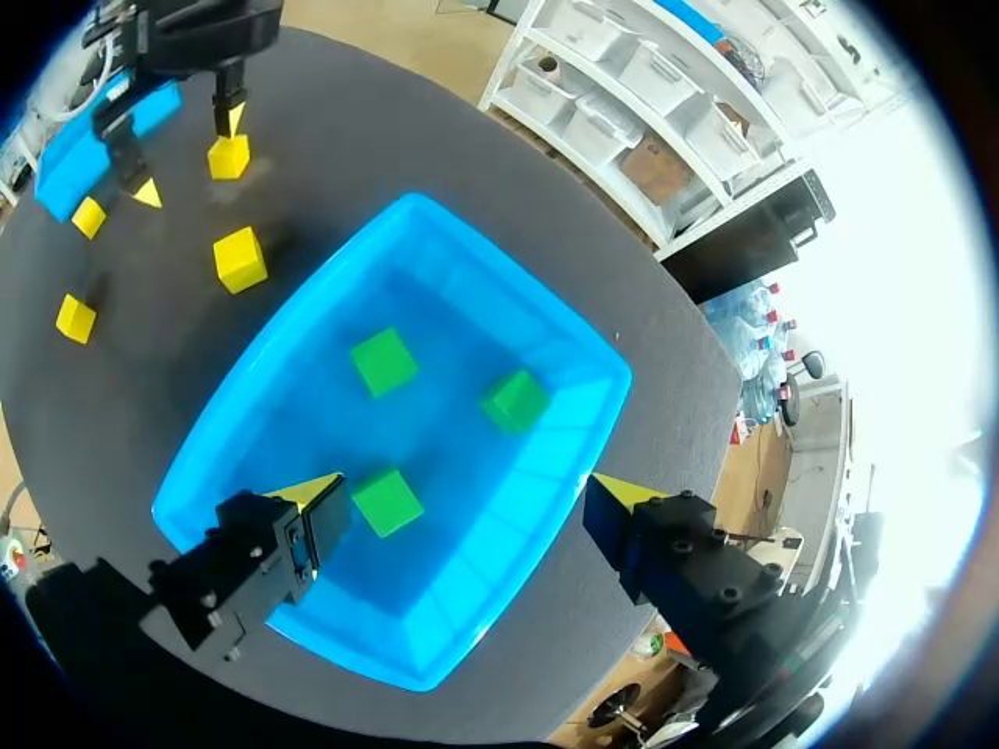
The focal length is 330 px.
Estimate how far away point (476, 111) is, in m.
0.286
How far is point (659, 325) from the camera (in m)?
0.295
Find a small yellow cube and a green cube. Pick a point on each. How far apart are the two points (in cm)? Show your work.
Small yellow cube: pixel (230, 164), depth ~ 17.5 cm
Green cube: pixel (383, 359), depth ~ 17.3 cm
Offset in the image plane ~ 22.6 cm
Depth offset = 17.5 - 17.3 = 0.2 cm
Straight-line distance = sqrt(offset in the image plane**2 + depth offset**2) = sqrt(22.6**2 + 0.2**2) = 22.6 cm
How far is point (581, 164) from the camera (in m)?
1.223
